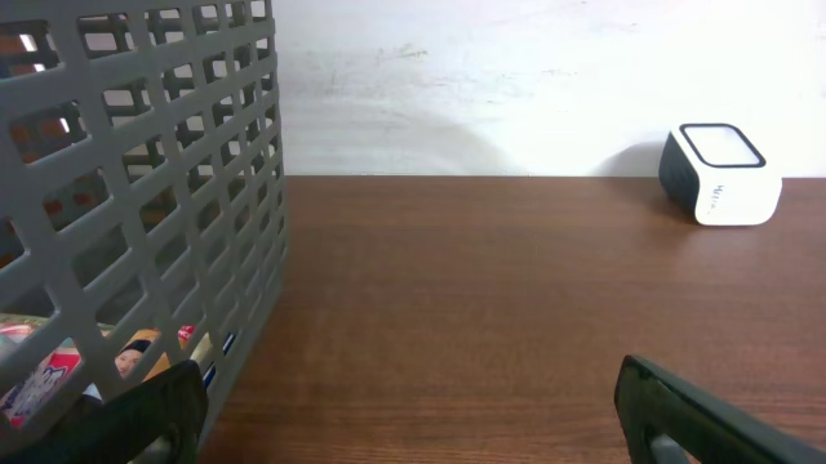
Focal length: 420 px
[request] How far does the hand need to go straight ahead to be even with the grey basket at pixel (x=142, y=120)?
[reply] 88 millimeters
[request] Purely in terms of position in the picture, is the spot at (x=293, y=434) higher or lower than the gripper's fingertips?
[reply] Lower
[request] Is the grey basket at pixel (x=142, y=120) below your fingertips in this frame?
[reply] No
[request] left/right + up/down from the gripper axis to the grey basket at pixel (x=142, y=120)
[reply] Left 102 millimeters and up 41 millimeters
